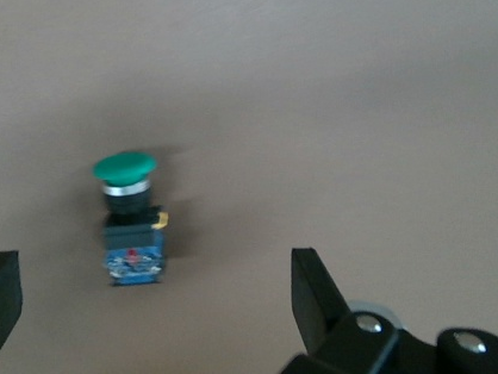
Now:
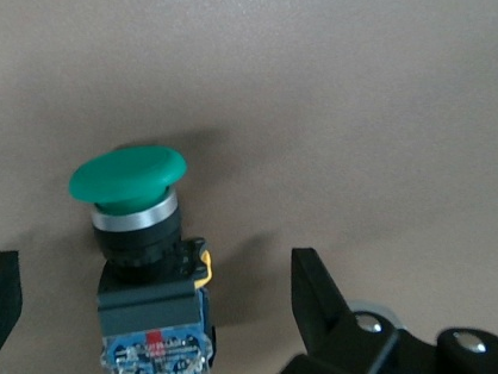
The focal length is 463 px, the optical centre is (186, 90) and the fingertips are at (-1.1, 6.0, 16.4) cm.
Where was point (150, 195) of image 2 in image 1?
[134, 177]
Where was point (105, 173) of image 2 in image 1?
[111, 164]
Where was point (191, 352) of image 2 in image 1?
[150, 260]
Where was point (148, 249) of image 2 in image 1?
[131, 204]
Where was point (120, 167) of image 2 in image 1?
[119, 162]
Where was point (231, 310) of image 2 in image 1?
[177, 246]
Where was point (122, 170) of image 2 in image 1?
[120, 163]
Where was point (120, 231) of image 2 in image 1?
[117, 195]
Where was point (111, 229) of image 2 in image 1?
[112, 194]
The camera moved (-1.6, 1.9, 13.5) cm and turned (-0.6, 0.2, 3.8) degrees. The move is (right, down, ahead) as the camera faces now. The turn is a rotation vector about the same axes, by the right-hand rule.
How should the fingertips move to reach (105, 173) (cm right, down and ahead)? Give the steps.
Match in image 1: (111, 164)
Lens distortion: small
Corrected for the turn = (111, 164) rotated by (0.6, -0.2, -3.8) degrees = (114, 164)
Shift in x = 114 - 105 = 9 px, too small to triangulate
Depth by eye ≈ 15.4 cm
Right of the camera = (x - centre x) × depth / focal length = (105 - 186) × 15.4 / 463 = -2.7 cm
Down from the camera = (y - centre y) × depth / focal length = (173 - 90) × 15.4 / 463 = 2.8 cm
Offset = (right, down, depth) - fingertips = (-2.7, 2.8, 15.4) - (-1.1, 6.0, 16.4) = (-1.6, -3.2, -1.0) cm
Is that point where the fingertips would close? no
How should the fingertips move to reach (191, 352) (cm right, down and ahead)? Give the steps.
Match in image 1: (150, 260)
Lens distortion: small
Corrected for the turn = (150, 260) rotated by (0.6, -0.2, -3.8) degrees = (160, 257)
Shift in y = 257 - 352 = -95 px
Pixels from centre = 257 - 90 = 167 px
Depth = (focal length × move down - pixels from centre × move ahead) / shift = (463 × 1.9 - 167 × 13.5) / (-95) = (879.7 - 2254.5) / (-95) = -1374.8 / (-95) = 14.5 cm
Right of the camera ≈ 0.2 cm
Down from the camera ≈ 8.4 cm
Offset = (right, down, depth) - fingertips = (0.2, 8.4, 14.5) - (-1.1, 6.0, 16.4) = (1.3, 2.4, -1.9) cm
Is that point where the fingertips would close? no
